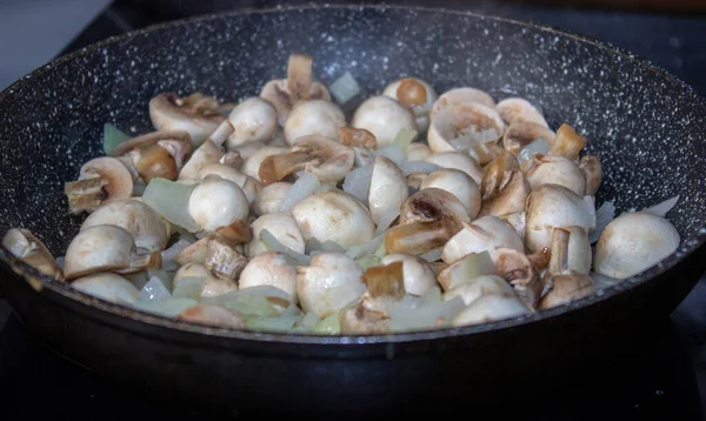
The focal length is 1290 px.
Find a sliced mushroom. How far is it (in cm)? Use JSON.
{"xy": [105, 253], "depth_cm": 51.6}
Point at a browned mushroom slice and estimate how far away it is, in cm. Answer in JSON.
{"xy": [310, 160], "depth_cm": 59.2}
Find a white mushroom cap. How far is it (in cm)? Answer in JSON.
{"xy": [634, 244], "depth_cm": 54.0}
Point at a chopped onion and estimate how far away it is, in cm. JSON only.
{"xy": [424, 315], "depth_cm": 48.0}
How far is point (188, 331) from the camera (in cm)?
43.5
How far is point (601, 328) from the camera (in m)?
0.464
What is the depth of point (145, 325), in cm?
44.2
